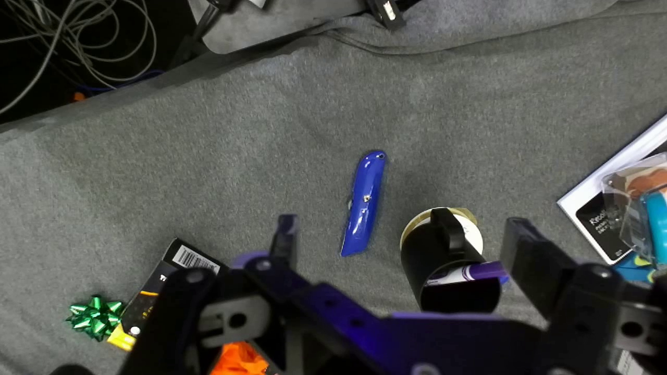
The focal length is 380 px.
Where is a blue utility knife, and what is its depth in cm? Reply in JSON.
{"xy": [363, 203], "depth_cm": 45.8}
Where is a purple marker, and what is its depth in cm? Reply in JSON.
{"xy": [468, 272], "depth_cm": 36.4}
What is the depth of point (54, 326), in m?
0.502
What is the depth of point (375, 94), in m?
0.432
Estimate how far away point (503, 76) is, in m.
0.432
